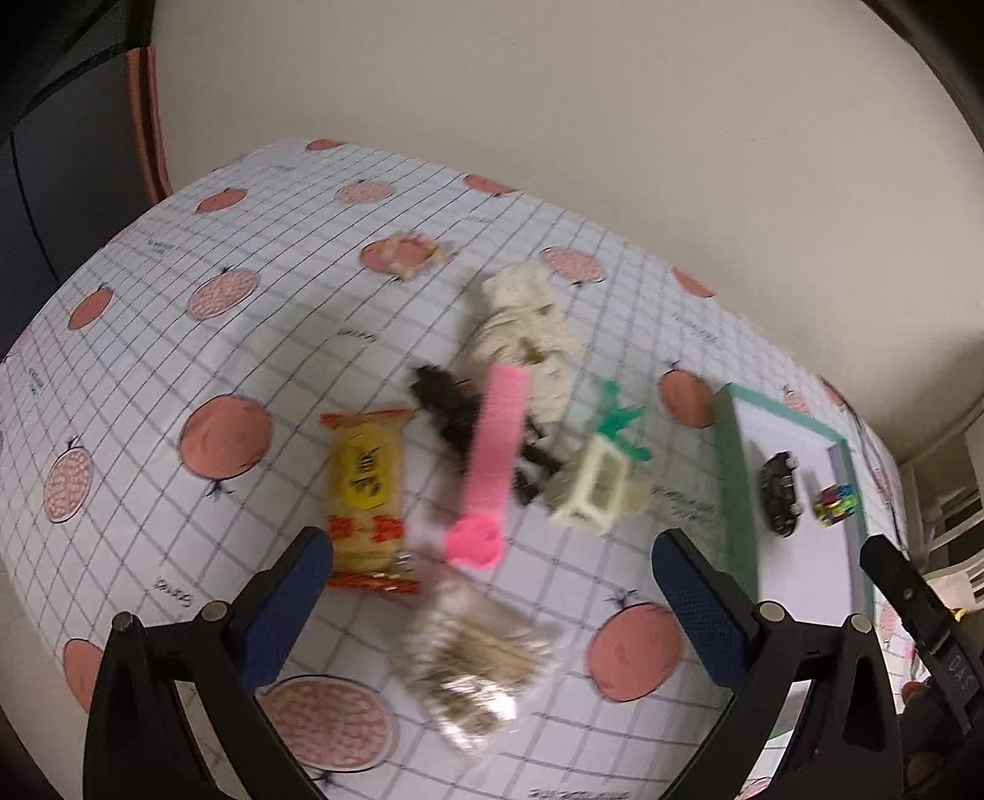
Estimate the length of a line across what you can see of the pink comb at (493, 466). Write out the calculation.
Actual size ≈ 10.4 cm
Opposite edges: (469, 565), (518, 367)
Apparent size = √((518 − 469)² + (565 − 367)²) = 204 px
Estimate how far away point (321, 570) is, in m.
0.09
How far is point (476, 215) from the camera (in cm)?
37.8
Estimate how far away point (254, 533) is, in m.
0.18
